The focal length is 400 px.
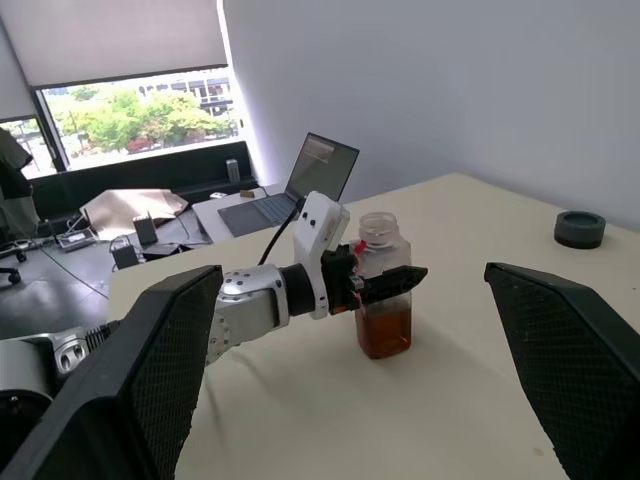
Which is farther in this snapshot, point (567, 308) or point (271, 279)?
point (271, 279)

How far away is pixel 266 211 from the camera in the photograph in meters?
0.900

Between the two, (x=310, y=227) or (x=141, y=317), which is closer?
(x=141, y=317)

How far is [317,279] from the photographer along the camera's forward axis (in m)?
0.350

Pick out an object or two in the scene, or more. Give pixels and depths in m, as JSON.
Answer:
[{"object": "bottle", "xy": [387, 304], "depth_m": 0.386}, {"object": "drink", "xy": [385, 330], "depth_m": 0.400}]

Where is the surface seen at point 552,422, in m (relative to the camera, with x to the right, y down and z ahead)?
(0.046, 0.036, 0.075)

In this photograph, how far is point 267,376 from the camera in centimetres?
40.6

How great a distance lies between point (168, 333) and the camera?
69 mm

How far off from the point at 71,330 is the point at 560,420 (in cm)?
33.5

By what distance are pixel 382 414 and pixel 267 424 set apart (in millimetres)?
105

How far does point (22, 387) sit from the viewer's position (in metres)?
0.245

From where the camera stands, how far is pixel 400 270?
14.41 inches

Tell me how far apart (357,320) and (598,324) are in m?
0.349

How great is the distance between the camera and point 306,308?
1.176 ft

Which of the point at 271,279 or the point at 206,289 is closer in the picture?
the point at 206,289

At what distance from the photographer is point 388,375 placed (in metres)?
0.394

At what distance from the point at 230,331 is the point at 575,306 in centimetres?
28.5

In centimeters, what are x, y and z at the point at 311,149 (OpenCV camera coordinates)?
(-0.9, -22.1, 95.5)
